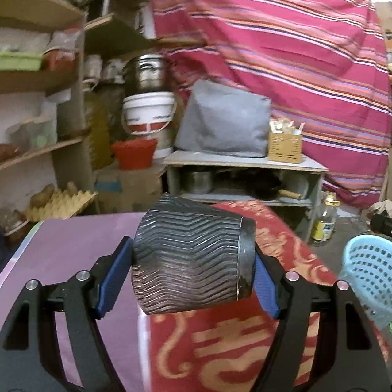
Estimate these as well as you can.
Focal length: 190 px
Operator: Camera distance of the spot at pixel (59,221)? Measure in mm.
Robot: 457mm
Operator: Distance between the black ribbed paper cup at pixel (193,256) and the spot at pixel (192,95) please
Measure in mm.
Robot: 926mm
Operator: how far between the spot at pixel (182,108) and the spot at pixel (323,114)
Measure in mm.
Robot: 927mm
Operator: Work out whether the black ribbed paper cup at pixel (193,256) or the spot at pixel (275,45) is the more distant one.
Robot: The spot at pixel (275,45)
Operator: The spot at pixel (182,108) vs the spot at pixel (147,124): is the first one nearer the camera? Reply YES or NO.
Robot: NO
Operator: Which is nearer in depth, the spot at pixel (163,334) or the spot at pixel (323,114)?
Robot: The spot at pixel (163,334)
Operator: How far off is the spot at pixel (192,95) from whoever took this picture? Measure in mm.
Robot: 856mm
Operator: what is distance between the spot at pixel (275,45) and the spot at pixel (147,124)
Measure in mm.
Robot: 938mm
